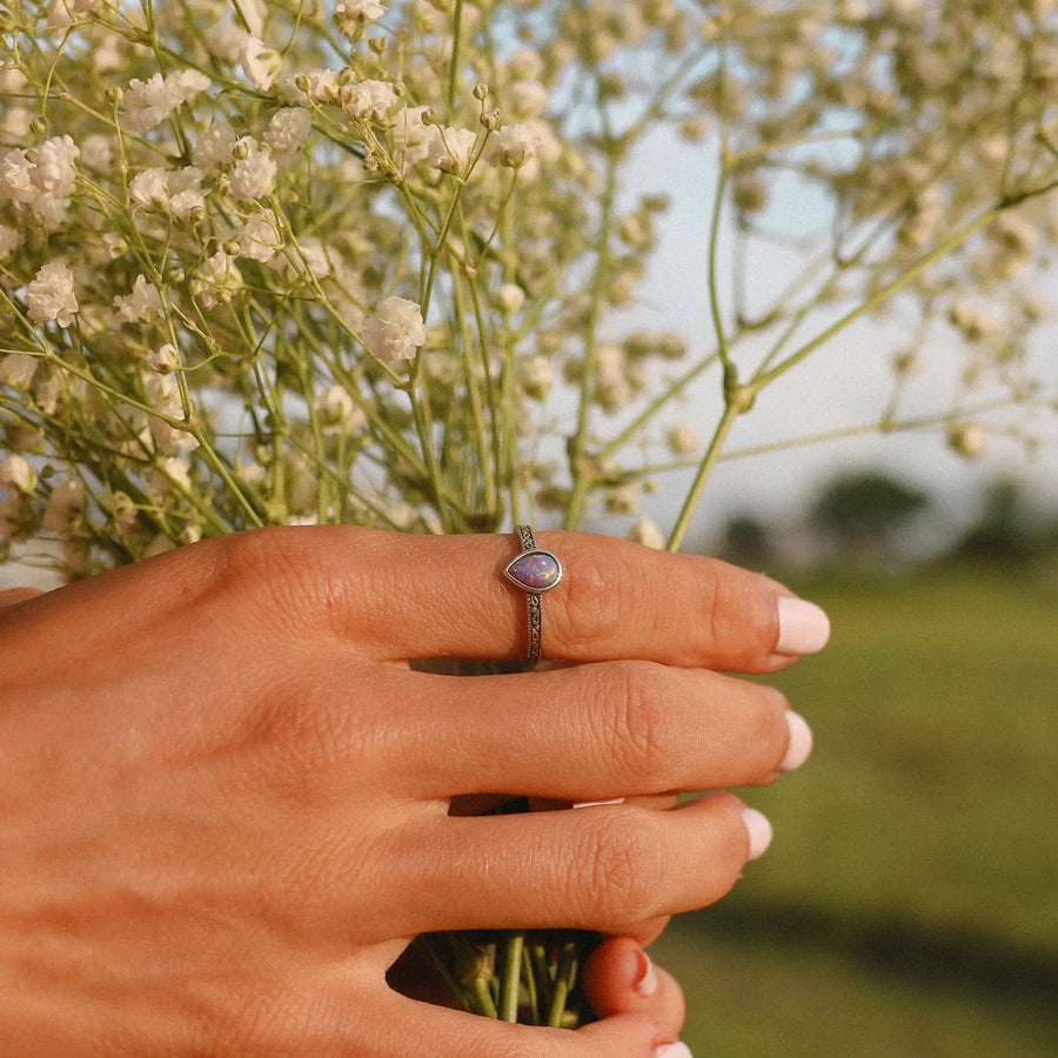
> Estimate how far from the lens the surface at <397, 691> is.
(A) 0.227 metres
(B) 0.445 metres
(A) 0.227 metres
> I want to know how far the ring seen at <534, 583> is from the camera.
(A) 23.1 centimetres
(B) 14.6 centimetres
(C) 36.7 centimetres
(A) 23.1 centimetres
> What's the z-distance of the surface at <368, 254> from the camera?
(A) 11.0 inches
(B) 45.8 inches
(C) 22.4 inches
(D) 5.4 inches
(A) 11.0 inches
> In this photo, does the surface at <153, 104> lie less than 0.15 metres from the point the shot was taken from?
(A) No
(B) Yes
(A) No
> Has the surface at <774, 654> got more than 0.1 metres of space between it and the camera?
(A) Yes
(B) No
(A) Yes
